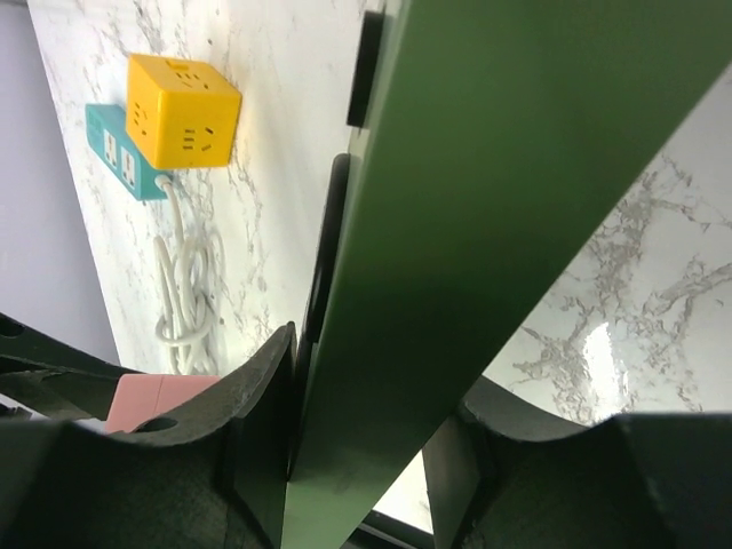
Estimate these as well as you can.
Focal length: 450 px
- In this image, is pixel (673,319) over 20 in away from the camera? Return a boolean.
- False
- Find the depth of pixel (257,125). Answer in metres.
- 0.315 m
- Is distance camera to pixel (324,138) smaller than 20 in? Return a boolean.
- True
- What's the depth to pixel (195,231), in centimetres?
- 42.4 cm
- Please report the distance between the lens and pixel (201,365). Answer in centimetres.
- 46.4 cm
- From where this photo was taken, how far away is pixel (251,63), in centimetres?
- 30.6 cm
